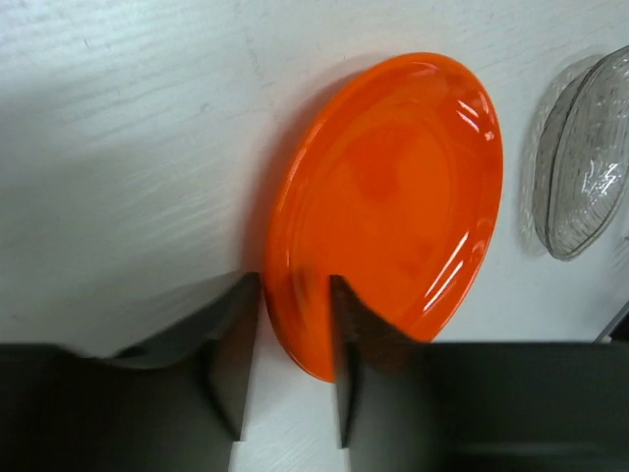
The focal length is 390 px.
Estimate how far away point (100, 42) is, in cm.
10.3
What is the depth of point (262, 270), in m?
0.145
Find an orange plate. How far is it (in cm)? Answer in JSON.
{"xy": [387, 204], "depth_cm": 17.9}
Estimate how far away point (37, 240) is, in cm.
10.8
